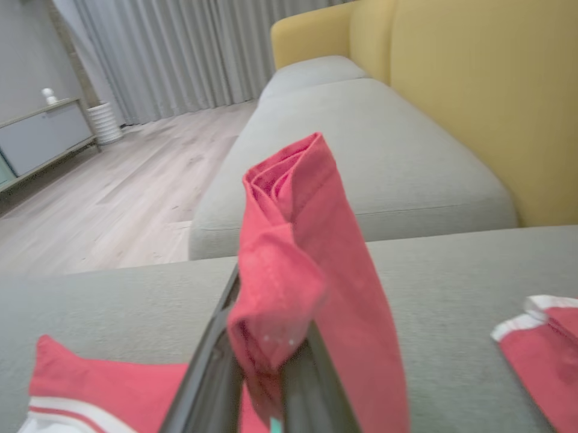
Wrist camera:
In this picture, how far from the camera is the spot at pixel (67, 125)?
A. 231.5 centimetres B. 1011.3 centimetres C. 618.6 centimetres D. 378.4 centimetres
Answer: A.
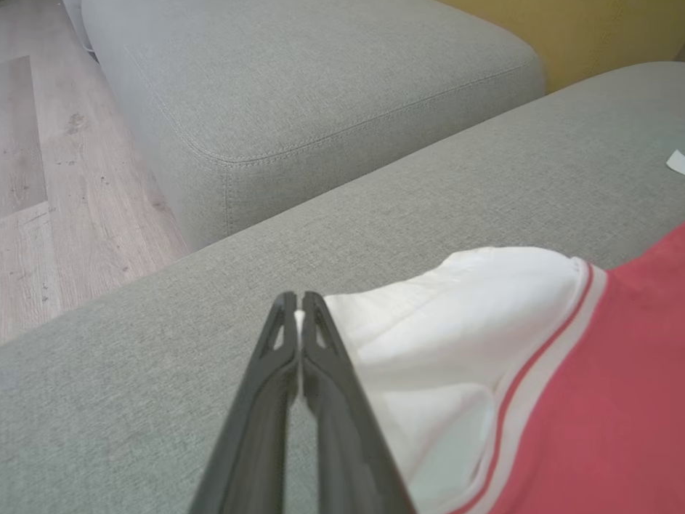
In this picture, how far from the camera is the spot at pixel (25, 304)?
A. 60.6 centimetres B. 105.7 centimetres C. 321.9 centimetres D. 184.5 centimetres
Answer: A.
